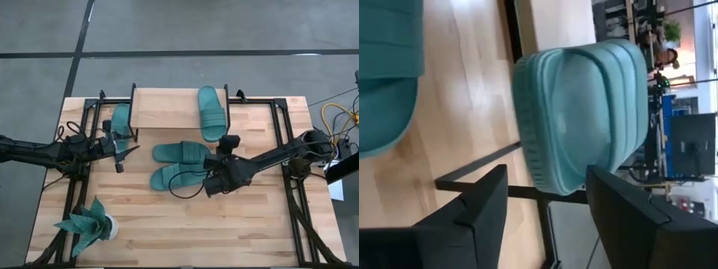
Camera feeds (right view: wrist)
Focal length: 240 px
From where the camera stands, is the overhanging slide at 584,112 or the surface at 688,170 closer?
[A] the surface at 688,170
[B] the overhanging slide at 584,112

[B] the overhanging slide at 584,112

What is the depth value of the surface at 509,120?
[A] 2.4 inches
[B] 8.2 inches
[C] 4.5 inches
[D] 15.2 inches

[D] 15.2 inches

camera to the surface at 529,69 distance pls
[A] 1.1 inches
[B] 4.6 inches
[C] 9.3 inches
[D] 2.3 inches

[B] 4.6 inches

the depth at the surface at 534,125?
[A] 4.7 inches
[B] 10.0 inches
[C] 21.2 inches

[A] 4.7 inches

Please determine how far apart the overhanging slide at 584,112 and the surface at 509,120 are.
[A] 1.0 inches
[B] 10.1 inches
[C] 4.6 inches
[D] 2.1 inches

[B] 10.1 inches

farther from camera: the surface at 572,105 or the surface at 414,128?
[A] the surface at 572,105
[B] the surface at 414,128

[B] the surface at 414,128

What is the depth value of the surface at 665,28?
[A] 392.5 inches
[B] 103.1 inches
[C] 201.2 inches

[B] 103.1 inches

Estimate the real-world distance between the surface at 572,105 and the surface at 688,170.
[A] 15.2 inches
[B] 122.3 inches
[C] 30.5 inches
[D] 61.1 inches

[B] 122.3 inches

